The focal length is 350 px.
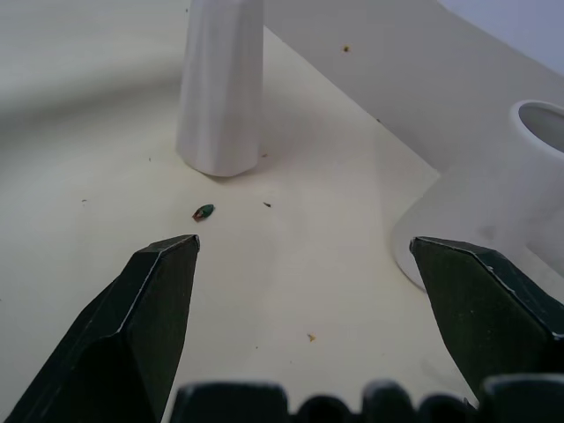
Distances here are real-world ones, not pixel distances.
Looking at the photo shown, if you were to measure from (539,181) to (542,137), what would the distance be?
42mm

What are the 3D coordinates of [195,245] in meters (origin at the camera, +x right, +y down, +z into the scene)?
(-0.024, 0.010, 0.102)

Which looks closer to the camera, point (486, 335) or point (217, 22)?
point (486, 335)

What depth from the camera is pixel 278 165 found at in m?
0.352

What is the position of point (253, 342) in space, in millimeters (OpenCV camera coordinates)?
(-17, 90, 237)

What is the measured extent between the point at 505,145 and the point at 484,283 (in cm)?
16.0

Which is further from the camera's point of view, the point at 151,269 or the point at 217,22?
the point at 217,22

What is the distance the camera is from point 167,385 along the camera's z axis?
74 mm

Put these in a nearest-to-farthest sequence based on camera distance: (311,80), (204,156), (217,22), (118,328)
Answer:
(118,328) → (217,22) → (204,156) → (311,80)

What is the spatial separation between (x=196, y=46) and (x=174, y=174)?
0.119 meters

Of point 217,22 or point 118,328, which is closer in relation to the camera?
point 118,328

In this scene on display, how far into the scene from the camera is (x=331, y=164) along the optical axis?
371mm

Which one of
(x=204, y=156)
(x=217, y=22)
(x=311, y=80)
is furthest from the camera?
(x=311, y=80)

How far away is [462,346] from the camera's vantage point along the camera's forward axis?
0.080 m

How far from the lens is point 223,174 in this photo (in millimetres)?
310

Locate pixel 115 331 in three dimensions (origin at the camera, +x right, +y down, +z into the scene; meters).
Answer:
(-0.027, 0.020, 0.058)

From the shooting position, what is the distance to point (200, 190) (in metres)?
0.311

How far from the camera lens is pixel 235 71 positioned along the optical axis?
24.5 cm

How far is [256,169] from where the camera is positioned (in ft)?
1.120

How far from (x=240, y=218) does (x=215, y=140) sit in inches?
2.70

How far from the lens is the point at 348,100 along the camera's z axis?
1.503 feet

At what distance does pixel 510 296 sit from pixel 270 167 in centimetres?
29.3
